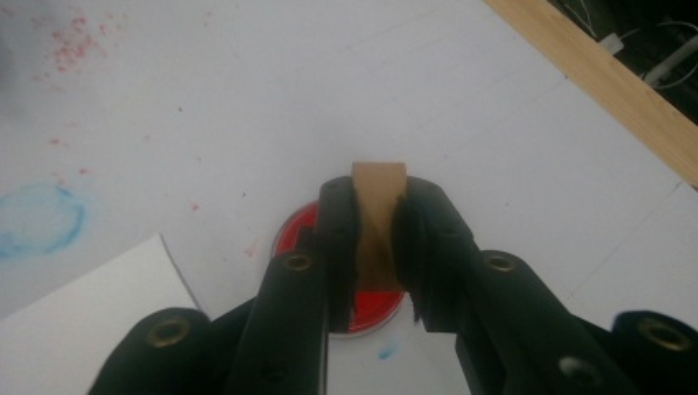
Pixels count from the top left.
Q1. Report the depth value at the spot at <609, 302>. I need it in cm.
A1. 22.7cm

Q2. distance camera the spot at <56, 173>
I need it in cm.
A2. 21.2cm

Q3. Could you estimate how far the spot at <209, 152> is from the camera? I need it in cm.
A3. 23.2cm

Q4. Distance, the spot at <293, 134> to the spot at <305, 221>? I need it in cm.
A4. 7.2cm

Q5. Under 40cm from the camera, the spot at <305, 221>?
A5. Yes

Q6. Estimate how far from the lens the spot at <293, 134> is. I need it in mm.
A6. 247mm

